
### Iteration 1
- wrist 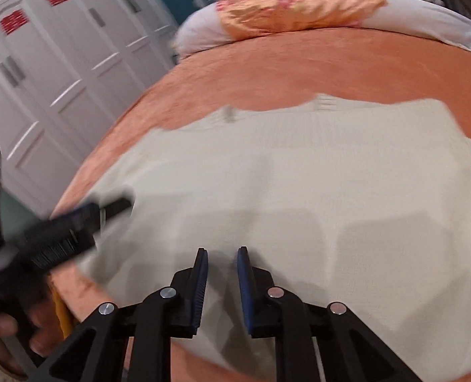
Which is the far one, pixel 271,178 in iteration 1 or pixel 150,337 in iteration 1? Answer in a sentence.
Of pixel 271,178 in iteration 1 and pixel 150,337 in iteration 1, the one farther from the camera is pixel 271,178 in iteration 1.
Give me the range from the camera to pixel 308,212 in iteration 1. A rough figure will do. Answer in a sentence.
Pixel 308,212 in iteration 1 lies at roughly 151 mm from the camera.

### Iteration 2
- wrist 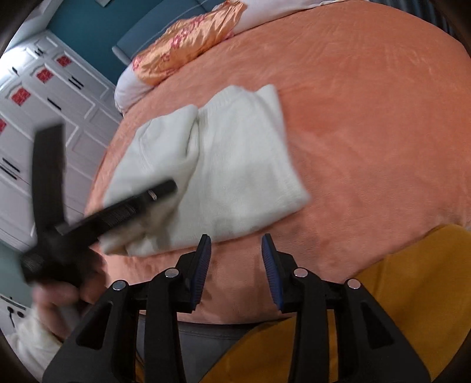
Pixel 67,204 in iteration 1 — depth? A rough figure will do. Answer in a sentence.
From the look of it, pixel 67,204 in iteration 1 is 387 mm from the camera.
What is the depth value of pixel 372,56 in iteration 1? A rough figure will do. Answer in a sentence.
The camera sees pixel 372,56 in iteration 1 at a depth of 311 mm.
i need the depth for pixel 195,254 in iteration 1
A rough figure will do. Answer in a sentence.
In camera coordinates, pixel 195,254 in iteration 1 has a depth of 163 mm.
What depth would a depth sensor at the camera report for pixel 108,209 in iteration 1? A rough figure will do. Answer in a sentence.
In camera coordinates, pixel 108,209 in iteration 1 has a depth of 134 mm.
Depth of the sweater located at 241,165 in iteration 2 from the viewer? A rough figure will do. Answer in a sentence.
Relative to the camera, the sweater located at 241,165 in iteration 2 sits at a depth of 182 mm.
